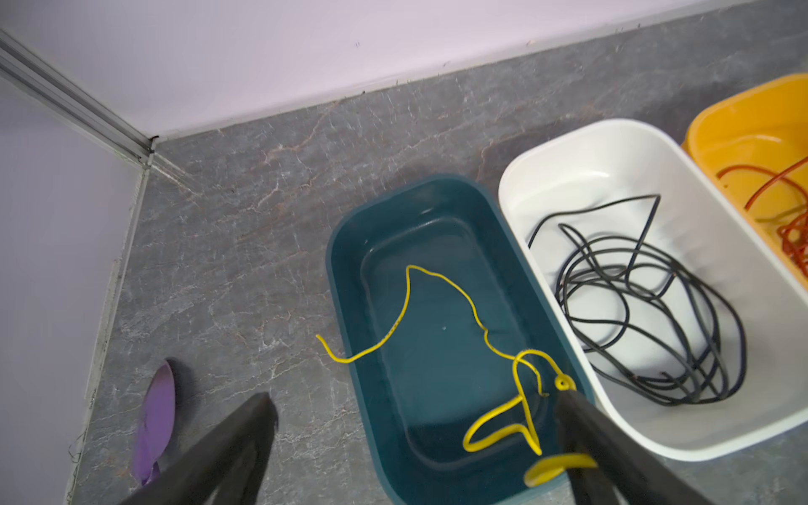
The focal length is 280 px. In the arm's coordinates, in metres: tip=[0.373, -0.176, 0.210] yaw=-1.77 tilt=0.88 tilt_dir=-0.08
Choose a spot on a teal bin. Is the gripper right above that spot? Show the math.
Teal bin: pixel (433, 379)
Going straight down, the gripper lands at: (434, 391)
Gap right in the image ~ -0.001 m
Gap up in the image ~ 0.010 m
Image right, in the arm's axes = (cos(yaw), sin(yaw)) = (cos(-1.77), sin(-1.77)) = (-0.198, -0.980)
Image up, in the arm's axes = (-sin(yaw), cos(yaw)) = (0.980, -0.198)
Move = gap right * image right + gap up * image up = -0.001 * (-0.198, -0.980) + 0.010 * (0.980, -0.198) = (0.010, -0.001) m
New position = tip + move = (0.373, -0.176) + (0.010, -0.001) = (0.383, -0.177) m
Length of the move = sqrt(0.010**2 + (-0.001)**2) = 0.010 m
Lined up (within 0.02 m)? 0.010 < 0.02, so yes
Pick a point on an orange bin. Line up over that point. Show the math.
Orange bin: pixel (739, 118)
Going straight down, the gripper lands at: (434, 391)
Gap right in the image ~ 0.310 m
Gap up in the image ~ 0.227 m
Image right, in the arm's axes = (cos(yaw), sin(yaw)) = (cos(-1.77), sin(-1.77)) = (-0.198, -0.980)
Image up, in the arm's axes = (-sin(yaw), cos(yaw)) = (0.980, -0.198)
Move = gap right * image right + gap up * image up = 0.310 * (-0.198, -0.980) + 0.227 * (0.980, -0.198) = (0.161, -0.349) m
New position = tip + move = (0.373, -0.176) + (0.161, -0.349) = (0.534, -0.525) m
Length of the move = sqrt(0.161**2 + (-0.349)**2) = 0.384 m
Already lined up (within 0.02 m)? 0.384 >= 0.02, so no
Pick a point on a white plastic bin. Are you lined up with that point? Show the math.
White plastic bin: pixel (615, 158)
Going straight down, the gripper lands at: (434, 391)
Gap right in the image ~ 0.192 m
Gap up in the image ~ 0.199 m
Image right, in the arm's axes = (cos(yaw), sin(yaw)) = (cos(-1.77), sin(-1.77)) = (-0.198, -0.980)
Image up, in the arm's axes = (-sin(yaw), cos(yaw)) = (0.980, -0.198)
Move = gap right * image right + gap up * image up = 0.192 * (-0.198, -0.980) + 0.199 * (0.980, -0.198) = (0.157, -0.228) m
New position = tip + move = (0.373, -0.176) + (0.157, -0.228) = (0.530, -0.404) m
Length of the move = sqrt(0.157**2 + (-0.228)**2) = 0.277 m
Lined up (within 0.02 m)? 0.277 >= 0.02, so no
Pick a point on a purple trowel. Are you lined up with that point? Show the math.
Purple trowel: pixel (155, 425)
Going straight down, the gripper lands at: (434, 391)
Gap right in the image ~ -0.273 m
Gap up in the image ~ -0.027 m
Image right, in the arm's axes = (cos(yaw), sin(yaw)) = (cos(-1.77), sin(-1.77)) = (-0.198, -0.980)
Image up, in the arm's axes = (-sin(yaw), cos(yaw)) = (0.980, -0.198)
Move = gap right * image right + gap up * image up = -0.273 * (-0.198, -0.980) + (-0.027) * (0.980, -0.198) = (0.028, 0.273) m
New position = tip + move = (0.373, -0.176) + (0.028, 0.273) = (0.401, 0.097) m
Length of the move = sqrt(0.028**2 + 0.273**2) = 0.274 m
Lined up (within 0.02 m)? 0.274 >= 0.02, so no
